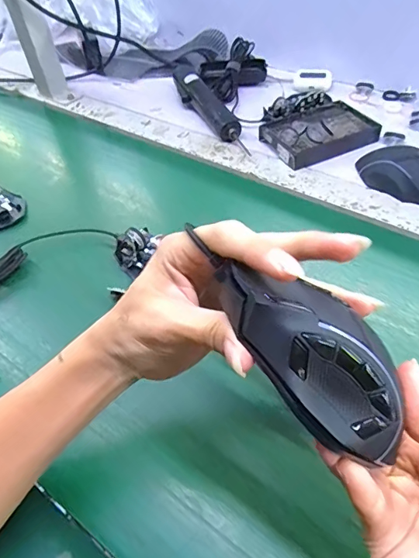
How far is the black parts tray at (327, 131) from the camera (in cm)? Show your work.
Edge pixels: (259, 139), (380, 125)
True span across the line of sight ≈ 16.5 cm
Apparent span = √((380 − 259)² + (139 − 125)²) = 122 px
Focal length ≈ 440 px
Depth = focal length × true span ÷ apparent span = 440 × 16.5 ÷ 122 = 59.5 cm
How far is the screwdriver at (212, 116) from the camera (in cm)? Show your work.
Edge pixels: (174, 69), (250, 156)
True span across the line of sight ≈ 17.4 cm
Apparent span = √((250 − 174)² + (156 − 69)²) = 116 px
Depth = focal length × true span ÷ apparent span = 440 × 17.4 ÷ 116 = 66.0 cm
